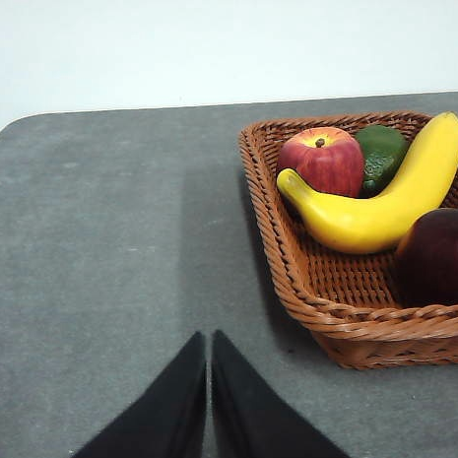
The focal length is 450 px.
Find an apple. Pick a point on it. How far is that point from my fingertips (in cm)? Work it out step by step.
Where the fingertips would meet: pixel (213, 344), depth ≈ 12.3 cm
Apple: pixel (325, 155), depth ≈ 33.6 cm
Forward = object depth - fingertip depth = 33.6 - 12.3 = 21.3 cm
Right of the fingertips ≈ 8.6 cm
Down from the fingertips ≈ -9.1 cm
Distance = √(forward² + right² + down²) = √(21.3² + 8.6² + (-9.1)²) = 24.7 cm
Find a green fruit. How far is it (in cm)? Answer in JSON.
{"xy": [384, 145], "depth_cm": 38.0}
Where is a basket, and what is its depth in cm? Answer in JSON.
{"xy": [434, 335], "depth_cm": 20.3}
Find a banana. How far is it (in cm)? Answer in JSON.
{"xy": [350, 226], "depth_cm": 30.0}
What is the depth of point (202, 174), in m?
0.487
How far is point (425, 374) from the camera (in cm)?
25.2
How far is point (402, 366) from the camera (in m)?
0.257
